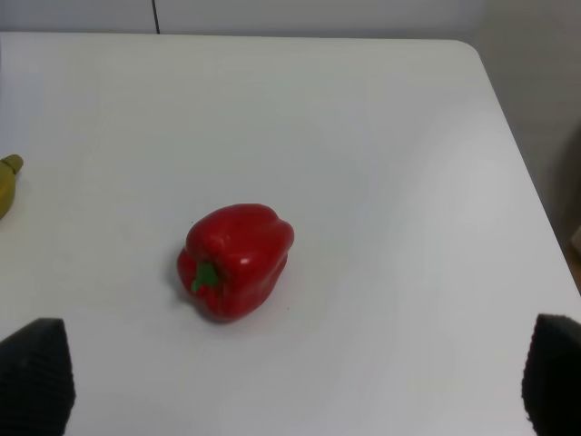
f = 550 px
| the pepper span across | 2.9 inches |
